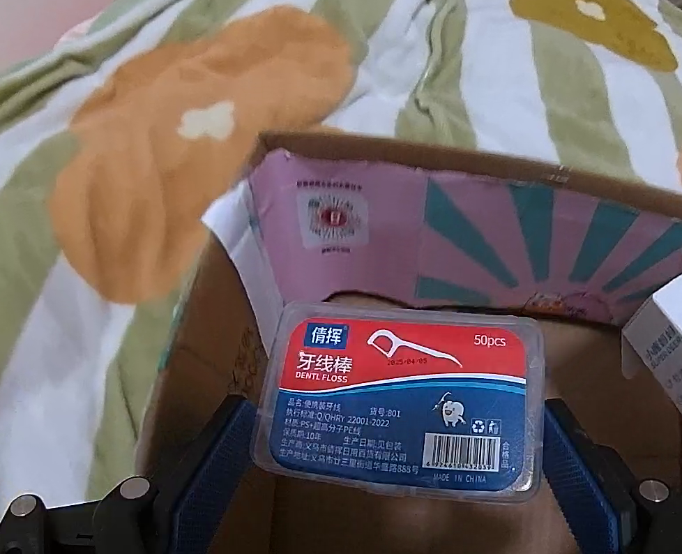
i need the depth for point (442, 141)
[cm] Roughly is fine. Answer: 29 cm
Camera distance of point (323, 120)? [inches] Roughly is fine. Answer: 13 in
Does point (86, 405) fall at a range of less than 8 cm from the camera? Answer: no
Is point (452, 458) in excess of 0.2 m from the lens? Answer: no
